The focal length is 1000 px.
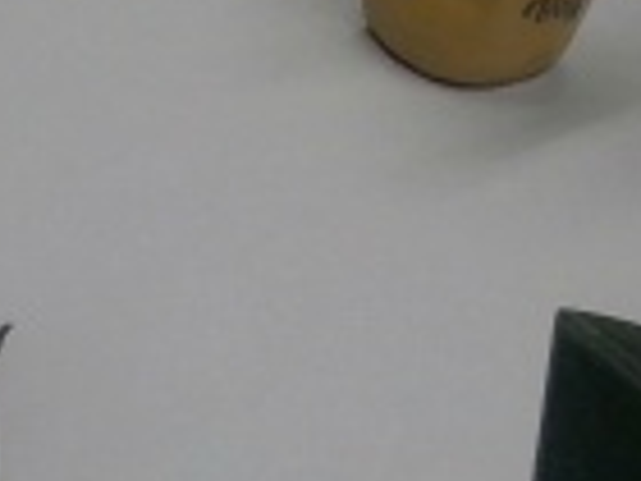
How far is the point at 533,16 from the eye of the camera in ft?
1.236

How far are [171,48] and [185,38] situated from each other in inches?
0.40

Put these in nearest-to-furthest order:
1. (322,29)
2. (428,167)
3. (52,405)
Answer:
(52,405), (428,167), (322,29)

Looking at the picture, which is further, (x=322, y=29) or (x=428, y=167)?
(x=322, y=29)

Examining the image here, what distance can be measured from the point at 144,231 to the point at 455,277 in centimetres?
9.0

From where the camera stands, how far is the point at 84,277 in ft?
0.835

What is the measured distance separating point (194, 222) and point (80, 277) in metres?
0.043

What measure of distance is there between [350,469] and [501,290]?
0.292 feet

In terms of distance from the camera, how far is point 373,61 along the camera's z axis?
1.279ft

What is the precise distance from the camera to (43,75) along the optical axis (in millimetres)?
328

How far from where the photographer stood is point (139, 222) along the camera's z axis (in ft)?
0.914

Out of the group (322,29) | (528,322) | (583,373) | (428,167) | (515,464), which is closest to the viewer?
(583,373)

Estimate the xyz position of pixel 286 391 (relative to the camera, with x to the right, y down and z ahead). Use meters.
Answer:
(-0.009, 0.037, 0.240)

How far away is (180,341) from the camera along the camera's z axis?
245mm

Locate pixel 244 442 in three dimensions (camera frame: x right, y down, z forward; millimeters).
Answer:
(-18, 46, 224)

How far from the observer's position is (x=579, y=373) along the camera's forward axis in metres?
0.096

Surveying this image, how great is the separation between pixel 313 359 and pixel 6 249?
8.5 cm

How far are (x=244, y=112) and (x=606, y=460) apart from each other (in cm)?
26.2

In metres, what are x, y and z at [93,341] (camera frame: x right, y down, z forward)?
(-0.056, 0.025, 0.237)

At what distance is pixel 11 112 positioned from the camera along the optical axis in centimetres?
30.8

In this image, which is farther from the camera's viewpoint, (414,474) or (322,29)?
(322,29)

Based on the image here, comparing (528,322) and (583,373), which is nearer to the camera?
(583,373)

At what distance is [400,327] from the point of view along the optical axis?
270 millimetres
